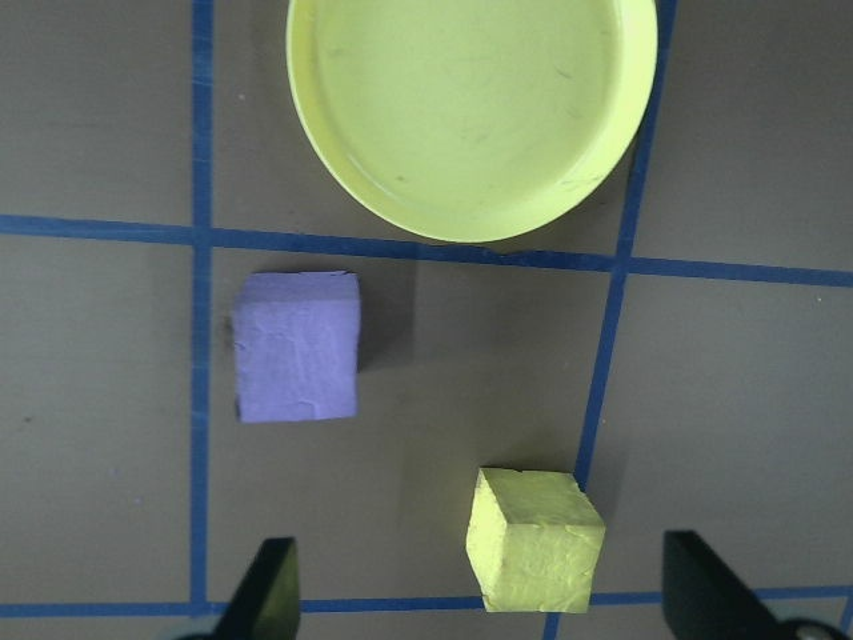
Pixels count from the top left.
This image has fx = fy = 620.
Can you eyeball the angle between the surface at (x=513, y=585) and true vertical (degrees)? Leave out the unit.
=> 87
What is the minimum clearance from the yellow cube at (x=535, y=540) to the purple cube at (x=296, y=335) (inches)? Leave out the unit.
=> 4.1
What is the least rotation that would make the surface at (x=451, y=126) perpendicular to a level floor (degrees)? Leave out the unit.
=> 89
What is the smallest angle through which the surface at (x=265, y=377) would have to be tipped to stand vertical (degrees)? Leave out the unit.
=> 86
